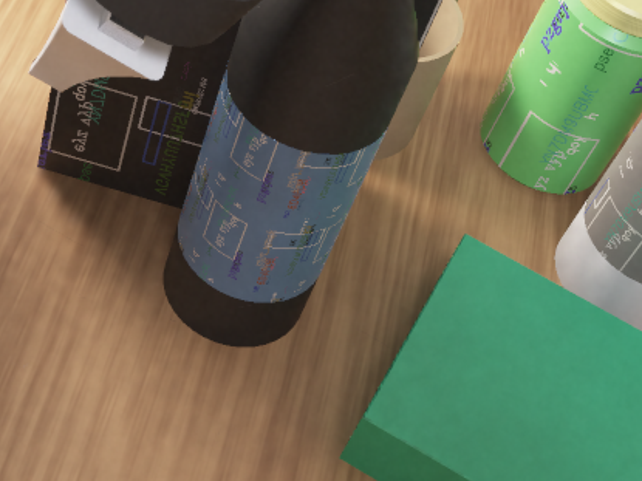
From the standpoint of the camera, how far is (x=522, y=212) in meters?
0.782

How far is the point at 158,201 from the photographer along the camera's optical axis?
70.9cm

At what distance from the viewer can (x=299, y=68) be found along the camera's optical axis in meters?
0.524

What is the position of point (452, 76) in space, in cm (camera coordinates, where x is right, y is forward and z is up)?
(8.3, 84.1, 10.4)

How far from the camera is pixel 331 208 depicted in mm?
592

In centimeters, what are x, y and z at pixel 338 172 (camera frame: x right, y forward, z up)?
(0.7, 56.9, 2.9)

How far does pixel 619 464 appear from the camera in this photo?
638mm

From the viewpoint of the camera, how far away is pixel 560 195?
0.800 m

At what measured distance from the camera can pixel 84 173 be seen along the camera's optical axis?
0.700 m

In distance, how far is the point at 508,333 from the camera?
669 mm
